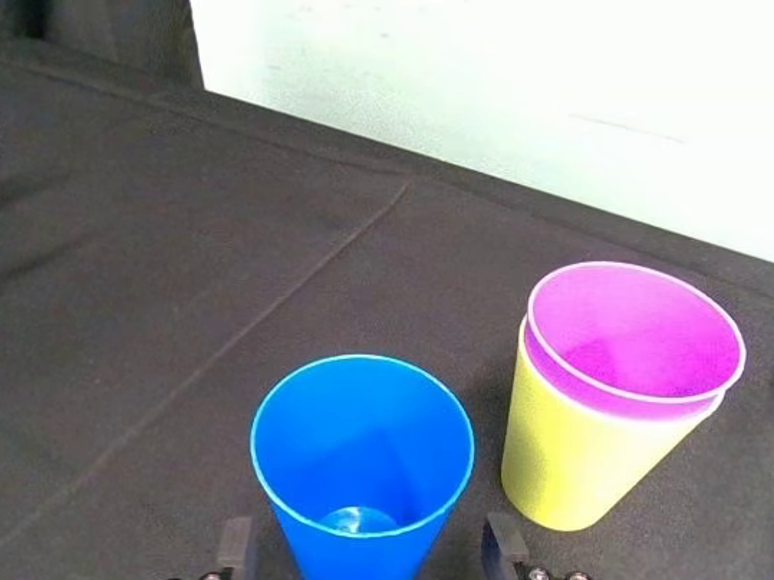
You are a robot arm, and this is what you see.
Grasp planning: width of the purple cup at 636,338?
Answer: 0.063 m
What is the distance between the camera and the blue cup at 364,478?
Answer: 0.223 m
